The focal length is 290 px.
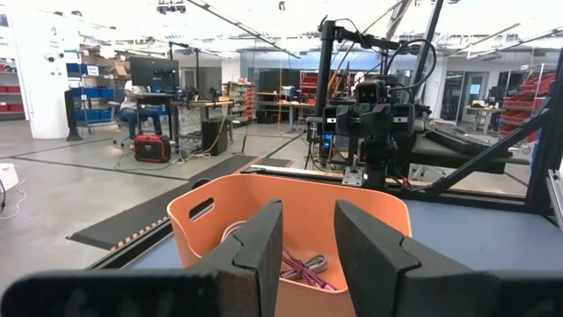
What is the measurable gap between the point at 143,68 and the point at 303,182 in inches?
154.43

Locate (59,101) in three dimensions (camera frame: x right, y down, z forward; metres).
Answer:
(-3.150, -0.834, 3.947)

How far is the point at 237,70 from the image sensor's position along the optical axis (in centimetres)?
513.7

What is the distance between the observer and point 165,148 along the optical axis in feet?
11.311

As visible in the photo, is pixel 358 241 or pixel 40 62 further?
pixel 40 62

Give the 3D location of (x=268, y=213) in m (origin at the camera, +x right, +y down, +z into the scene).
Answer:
(-0.005, 0.016, 0.089)

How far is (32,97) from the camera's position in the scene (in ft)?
12.253

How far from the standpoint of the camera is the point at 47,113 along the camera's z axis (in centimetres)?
387.8

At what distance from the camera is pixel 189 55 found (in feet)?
16.141

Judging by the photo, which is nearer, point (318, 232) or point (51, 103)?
point (318, 232)

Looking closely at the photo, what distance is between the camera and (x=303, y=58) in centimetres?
501.6

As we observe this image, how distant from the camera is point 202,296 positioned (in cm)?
3.5

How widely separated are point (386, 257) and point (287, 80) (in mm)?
5135

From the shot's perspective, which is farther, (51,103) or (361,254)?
(51,103)

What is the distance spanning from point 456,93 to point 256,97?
326.4 centimetres

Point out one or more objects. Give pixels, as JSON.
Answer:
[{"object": "cables", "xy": [303, 265]}]

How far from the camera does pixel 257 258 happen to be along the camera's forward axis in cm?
6.1

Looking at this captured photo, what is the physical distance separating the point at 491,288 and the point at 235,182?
44.2 centimetres
